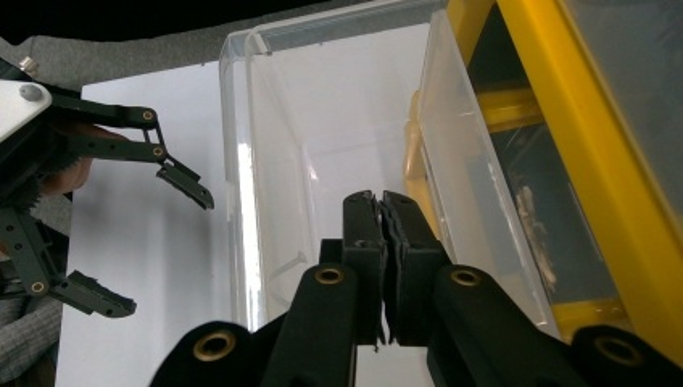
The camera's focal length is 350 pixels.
Is the separation between pixel (x=337, y=21) and the camera under 25 centimetres?
Answer: Yes
I'd like to know how much farther pixel (x=82, y=262) is than pixel (x=255, y=171) from where the camera is. Answer in cm. No need to be exact. Number only.
Answer: 20
what depth is pixel (x=223, y=28) at
Answer in cm. No need to be exact. Number only.
Answer: 117
Give me the direct distance from pixel (x=255, y=171) to pixel (x=223, y=28). Answer in cm. No need to be exact. Number only.
Answer: 125
Is distance camera to pixel (x=500, y=236) smaller than 4.5 centimetres?
Answer: No
Which is nearer to the camera, would you say: pixel (x=564, y=107) or pixel (x=448, y=62)?
Answer: pixel (x=564, y=107)
